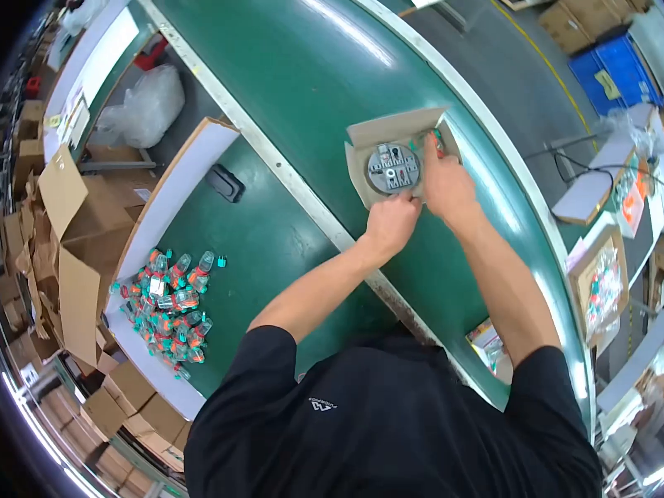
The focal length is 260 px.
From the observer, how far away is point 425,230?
0.524 m

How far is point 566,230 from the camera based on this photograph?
0.464 m

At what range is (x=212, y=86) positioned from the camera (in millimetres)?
502

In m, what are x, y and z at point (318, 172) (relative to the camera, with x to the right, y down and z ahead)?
(-0.030, -0.163, 0.529)

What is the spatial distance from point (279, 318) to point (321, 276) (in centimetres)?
9.0

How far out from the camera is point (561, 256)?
0.485 metres

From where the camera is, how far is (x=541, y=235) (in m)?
0.492

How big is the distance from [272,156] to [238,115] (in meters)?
0.144

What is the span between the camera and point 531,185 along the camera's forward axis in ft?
1.508

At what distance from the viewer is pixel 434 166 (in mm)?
377

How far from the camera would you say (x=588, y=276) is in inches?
18.83

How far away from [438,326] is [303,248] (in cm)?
38.7

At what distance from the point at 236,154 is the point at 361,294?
0.445m

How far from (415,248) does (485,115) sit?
358mm

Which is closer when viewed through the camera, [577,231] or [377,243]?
[377,243]

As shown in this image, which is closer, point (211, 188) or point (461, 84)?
point (461, 84)

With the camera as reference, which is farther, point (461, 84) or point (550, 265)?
point (550, 265)

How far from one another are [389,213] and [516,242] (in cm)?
39.8

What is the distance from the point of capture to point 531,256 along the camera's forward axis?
1.712 feet

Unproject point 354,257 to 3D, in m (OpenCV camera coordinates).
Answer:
(0.036, 0.014, 0.402)

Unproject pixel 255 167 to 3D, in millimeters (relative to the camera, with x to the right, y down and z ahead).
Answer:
(-177, -182, 539)
